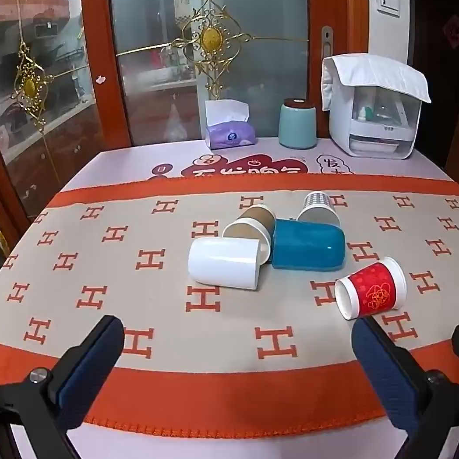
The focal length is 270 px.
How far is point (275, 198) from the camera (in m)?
0.531
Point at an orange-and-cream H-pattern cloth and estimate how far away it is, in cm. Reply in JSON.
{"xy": [210, 361], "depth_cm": 28.6}
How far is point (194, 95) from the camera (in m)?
0.747
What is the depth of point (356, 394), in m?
0.240
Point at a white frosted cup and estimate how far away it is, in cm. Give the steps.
Position in the image: (225, 262)
Edges: (188, 258), (259, 265)
Size in pixels = sqrt((259 - 188)**2 + (265 - 258)**2) = 71 px
Real size ~ 9.3 cm
Distance = focal length * real size / size in pixels = 270 * 9.3 / 71 = 35.4 cm
